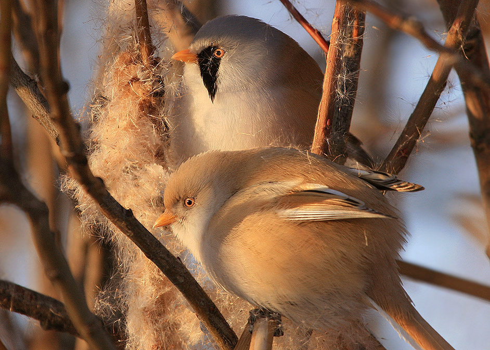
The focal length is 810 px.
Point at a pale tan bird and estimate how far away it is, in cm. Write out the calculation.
Location: (245, 90)
Edge pixels: (178, 89), (320, 94)
Size in pixels = sqrt((320 - 178)^2 + (94 - 89)^2) = 142 px
Actual size: about 4.4 cm
Distance from the camera = focal length * actual size / size in pixels = 810 * 4.4 / 142 = 25.1 cm
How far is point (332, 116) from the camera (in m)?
0.23
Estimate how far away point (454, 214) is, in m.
0.31
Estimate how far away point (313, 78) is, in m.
0.27
